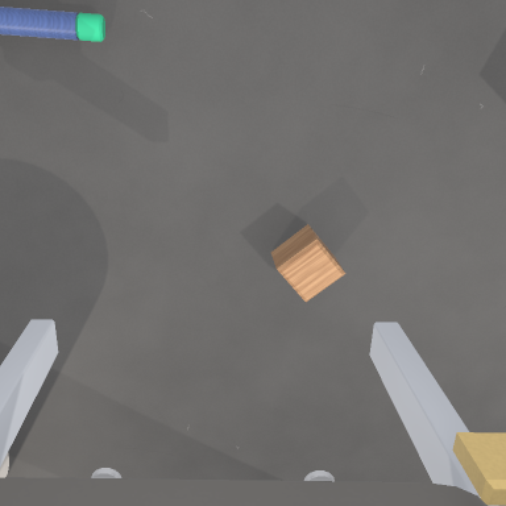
What advance is still needed to bring the fingertips level with the cube?
Still 6.9 cm.
Next target pixel (x=488, y=344): what gripper-frame move gets the fingertips there?
It's 13.9 cm to the right, 6.1 cm down and 9.4 cm forward.
fingertips—pixel (x=74, y=41) distance?
The fingertips are 13.1 cm from pixel (x=74, y=41).
Where does the cube sit, left or right, with respect to the gripper?
Right, as far as I can tell.
Vertically, in the tool's frame, how far is it from the tool tip's line to pixel (x=365, y=452)?
13.0 cm down in the wrist view.
Does pixel (x=365, y=452) appear on the left or right relative to the tool tip?
Right for pixel (x=365, y=452).
Given the gripper's current pointing direction, how far ahead of the fingertips is pixel (x=365, y=452)?
Pixel (x=365, y=452) is 9.3 cm ahead.
